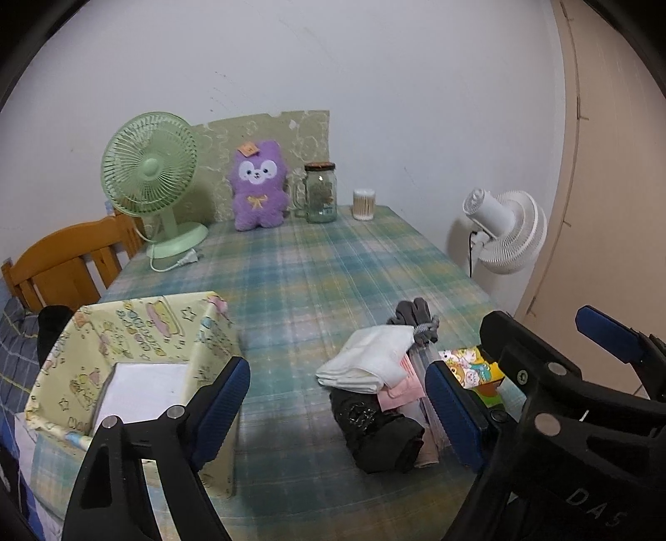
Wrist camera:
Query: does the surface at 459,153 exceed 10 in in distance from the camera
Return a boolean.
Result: True
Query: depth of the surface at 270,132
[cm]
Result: Roughly 53.6 cm
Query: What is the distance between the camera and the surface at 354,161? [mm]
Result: Roughly 628 mm
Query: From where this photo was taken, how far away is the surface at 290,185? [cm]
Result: Roughly 62.8 cm
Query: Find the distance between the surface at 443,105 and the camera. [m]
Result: Roughly 0.562 m
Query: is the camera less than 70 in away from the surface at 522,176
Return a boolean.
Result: True
